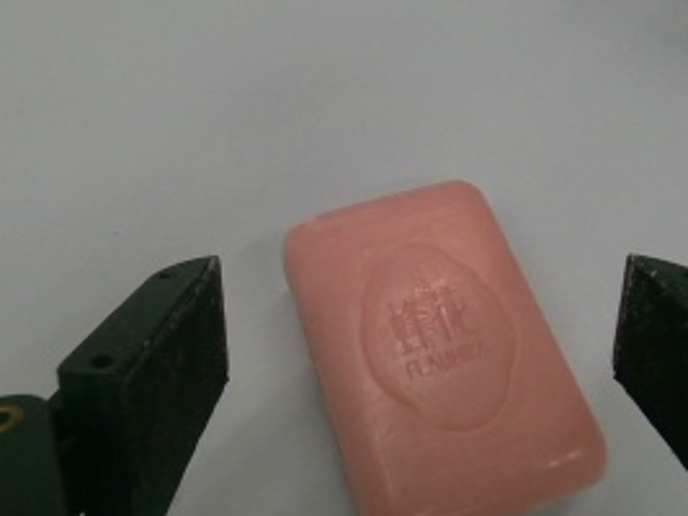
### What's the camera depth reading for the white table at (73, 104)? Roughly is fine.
It's 186 mm away.

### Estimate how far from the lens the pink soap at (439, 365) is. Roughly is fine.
Approximately 117 mm.

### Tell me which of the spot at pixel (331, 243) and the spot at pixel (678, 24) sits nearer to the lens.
Should be the spot at pixel (331, 243).

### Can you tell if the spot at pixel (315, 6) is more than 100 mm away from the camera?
yes

